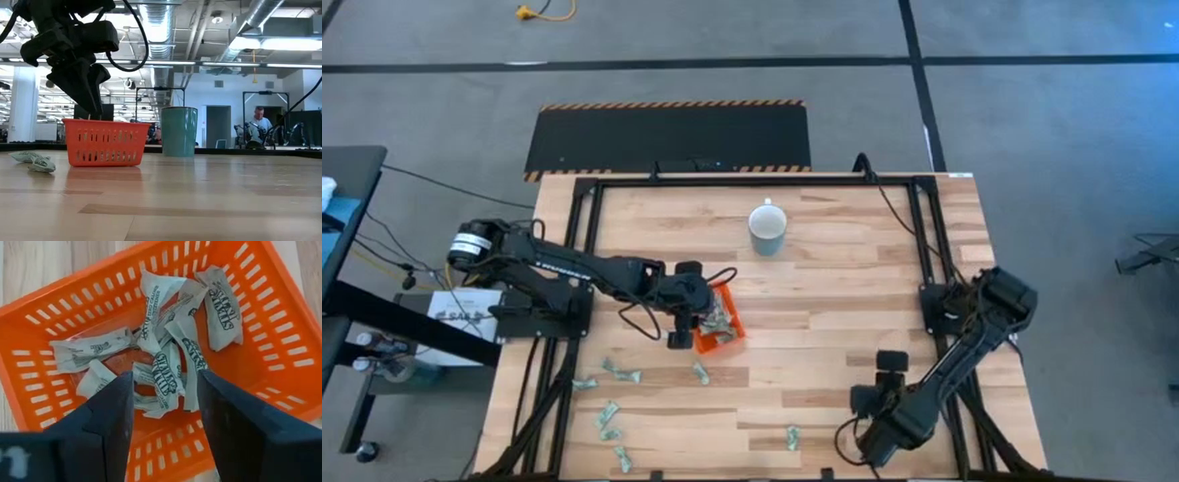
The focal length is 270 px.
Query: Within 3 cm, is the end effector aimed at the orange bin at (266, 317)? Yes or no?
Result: No.
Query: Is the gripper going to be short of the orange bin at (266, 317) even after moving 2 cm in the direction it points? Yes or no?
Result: Yes.
